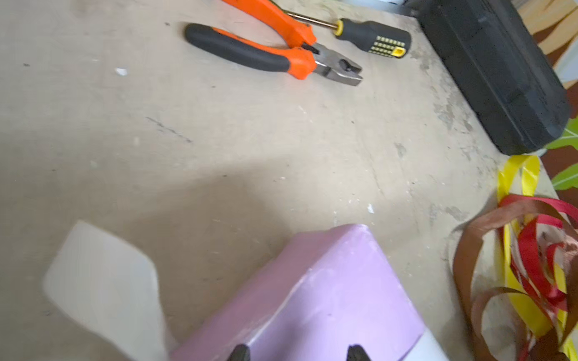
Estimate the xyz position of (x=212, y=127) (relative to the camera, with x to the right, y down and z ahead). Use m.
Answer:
(-0.054, -0.035, 0.208)

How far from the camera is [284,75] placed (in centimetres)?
25.7

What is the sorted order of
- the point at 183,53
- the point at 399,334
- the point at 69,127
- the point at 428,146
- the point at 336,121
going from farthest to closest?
the point at 428,146
the point at 336,121
the point at 183,53
the point at 69,127
the point at 399,334

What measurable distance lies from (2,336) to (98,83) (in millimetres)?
135

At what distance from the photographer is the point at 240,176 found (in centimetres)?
20.4

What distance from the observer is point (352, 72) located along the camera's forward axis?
27.4cm

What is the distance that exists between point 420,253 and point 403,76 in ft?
0.669

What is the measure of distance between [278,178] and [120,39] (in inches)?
5.44

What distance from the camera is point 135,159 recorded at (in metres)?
0.178

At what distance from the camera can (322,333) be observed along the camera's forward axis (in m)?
0.111

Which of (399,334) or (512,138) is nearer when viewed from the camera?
(399,334)

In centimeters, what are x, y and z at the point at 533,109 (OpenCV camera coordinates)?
(30.5, -8.2, 34.3)

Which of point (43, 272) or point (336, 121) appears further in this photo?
point (336, 121)

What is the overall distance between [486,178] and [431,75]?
5.76 inches

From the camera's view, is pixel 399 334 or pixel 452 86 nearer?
pixel 399 334

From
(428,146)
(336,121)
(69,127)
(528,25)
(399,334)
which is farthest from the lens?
(528,25)

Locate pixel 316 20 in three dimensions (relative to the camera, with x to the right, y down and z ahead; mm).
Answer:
(29, -151, 297)

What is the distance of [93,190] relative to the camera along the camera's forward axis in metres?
0.162

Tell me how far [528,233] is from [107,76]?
18.19 inches

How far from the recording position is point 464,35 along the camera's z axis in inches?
14.49

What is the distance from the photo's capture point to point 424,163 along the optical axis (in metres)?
0.307

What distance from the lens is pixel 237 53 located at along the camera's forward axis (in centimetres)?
22.7

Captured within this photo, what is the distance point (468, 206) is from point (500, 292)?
92 millimetres
